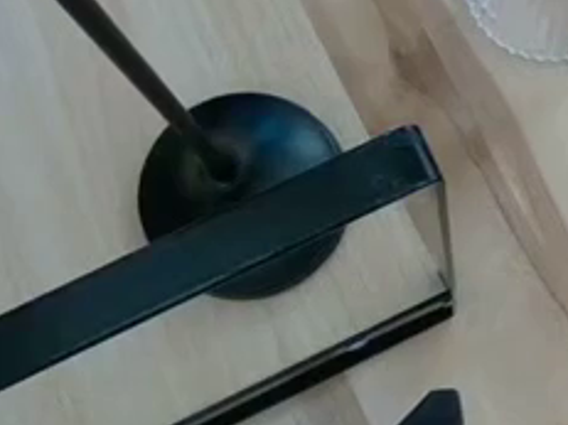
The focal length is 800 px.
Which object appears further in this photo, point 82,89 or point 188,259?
point 82,89

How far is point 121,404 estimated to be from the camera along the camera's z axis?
267 mm

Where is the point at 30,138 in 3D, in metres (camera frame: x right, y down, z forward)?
(-0.083, -0.024, 0.300)

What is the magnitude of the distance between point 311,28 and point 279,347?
111mm

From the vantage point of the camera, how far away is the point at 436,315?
0.937ft

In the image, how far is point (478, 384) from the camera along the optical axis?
28.9 centimetres

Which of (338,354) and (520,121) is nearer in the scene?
(338,354)

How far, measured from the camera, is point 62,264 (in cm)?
28.5

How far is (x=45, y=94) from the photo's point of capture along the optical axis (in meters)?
0.304

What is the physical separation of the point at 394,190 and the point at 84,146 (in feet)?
0.621

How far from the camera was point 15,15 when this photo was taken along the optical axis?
314mm

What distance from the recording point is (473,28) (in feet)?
1.081

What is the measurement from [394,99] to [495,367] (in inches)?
4.49

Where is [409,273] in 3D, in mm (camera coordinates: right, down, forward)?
(41, 20, 259)

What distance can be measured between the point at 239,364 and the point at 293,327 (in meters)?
0.021

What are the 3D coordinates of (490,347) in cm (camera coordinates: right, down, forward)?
(7.7, 5.0, 29.2)

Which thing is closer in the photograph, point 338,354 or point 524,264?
point 338,354

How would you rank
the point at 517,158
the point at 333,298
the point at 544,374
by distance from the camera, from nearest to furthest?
the point at 333,298
the point at 544,374
the point at 517,158

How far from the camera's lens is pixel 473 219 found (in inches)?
12.10

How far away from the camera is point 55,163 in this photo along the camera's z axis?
296 millimetres

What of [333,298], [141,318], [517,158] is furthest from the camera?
[517,158]

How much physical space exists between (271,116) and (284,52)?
0.030 meters

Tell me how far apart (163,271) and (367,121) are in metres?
0.209
